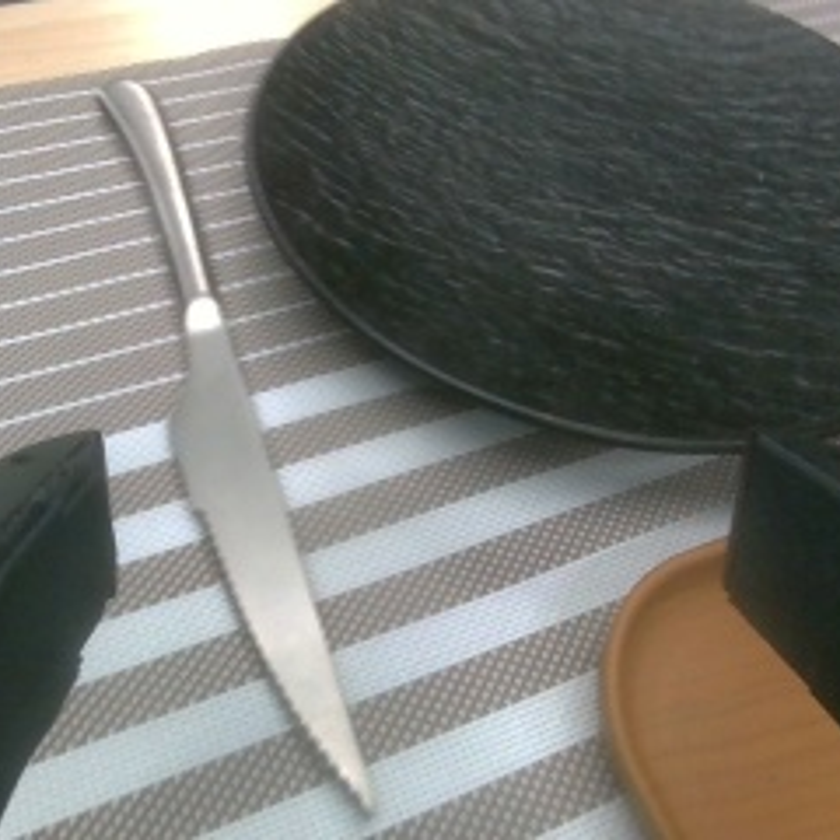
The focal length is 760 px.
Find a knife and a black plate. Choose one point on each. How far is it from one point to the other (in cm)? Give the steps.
Knife: at (229, 456), depth ~ 17.7 cm
Black plate: at (635, 211), depth ~ 21.1 cm
Offset in the image plane ~ 12.7 cm
Depth offset = 21.1 - 17.7 = 3.4 cm
Total distance = sqrt(offset in the image plane**2 + depth offset**2) = sqrt(12.7**2 + 3.4**2) = 13.1 cm
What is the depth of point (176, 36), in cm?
30.9
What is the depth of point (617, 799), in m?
0.143
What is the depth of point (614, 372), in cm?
17.7
